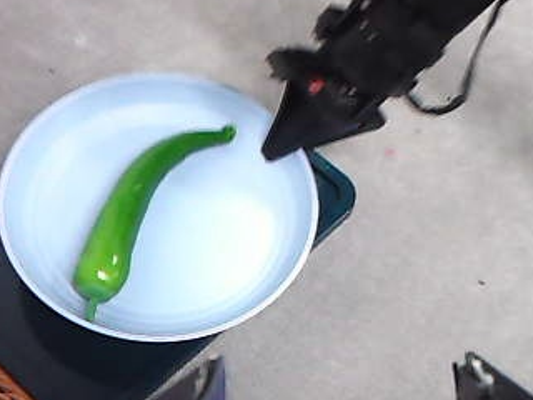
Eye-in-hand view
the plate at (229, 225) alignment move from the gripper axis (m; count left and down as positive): 0.082, 0.116
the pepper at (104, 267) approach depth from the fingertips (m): 0.316
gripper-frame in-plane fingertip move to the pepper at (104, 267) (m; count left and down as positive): 0.149, 0.116
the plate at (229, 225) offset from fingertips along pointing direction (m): 0.392
